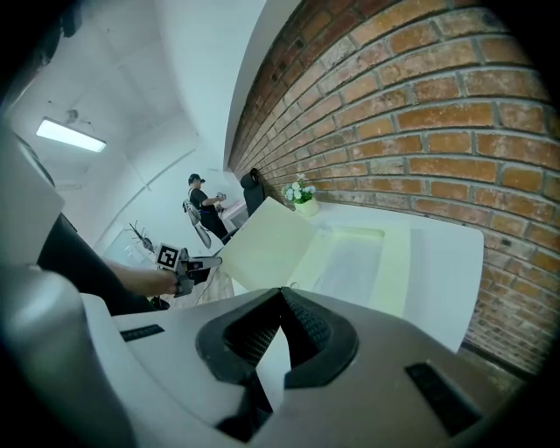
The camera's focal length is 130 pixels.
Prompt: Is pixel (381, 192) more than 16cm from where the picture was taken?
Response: Yes

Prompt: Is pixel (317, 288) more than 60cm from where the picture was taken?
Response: No

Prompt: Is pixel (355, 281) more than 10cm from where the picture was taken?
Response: Yes

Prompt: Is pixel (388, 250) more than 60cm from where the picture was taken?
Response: No

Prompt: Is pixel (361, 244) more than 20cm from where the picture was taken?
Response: Yes

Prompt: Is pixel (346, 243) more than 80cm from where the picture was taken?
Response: No

